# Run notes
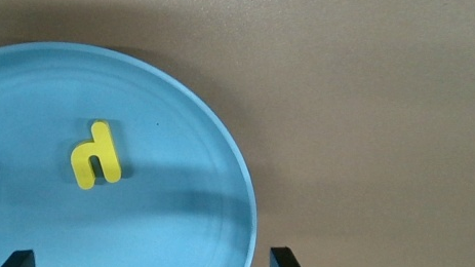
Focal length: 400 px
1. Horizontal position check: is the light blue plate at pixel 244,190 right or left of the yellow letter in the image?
right
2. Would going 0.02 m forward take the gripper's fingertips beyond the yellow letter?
no
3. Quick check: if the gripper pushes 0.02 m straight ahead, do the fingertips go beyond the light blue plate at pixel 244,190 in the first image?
no
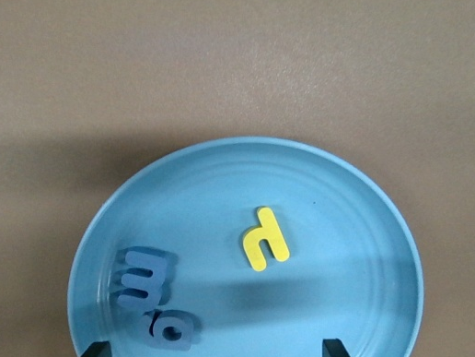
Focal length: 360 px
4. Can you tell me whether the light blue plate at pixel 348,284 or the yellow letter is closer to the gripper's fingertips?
the yellow letter
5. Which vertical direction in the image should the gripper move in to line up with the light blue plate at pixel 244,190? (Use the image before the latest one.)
up
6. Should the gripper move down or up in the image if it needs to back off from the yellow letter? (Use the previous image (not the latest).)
down
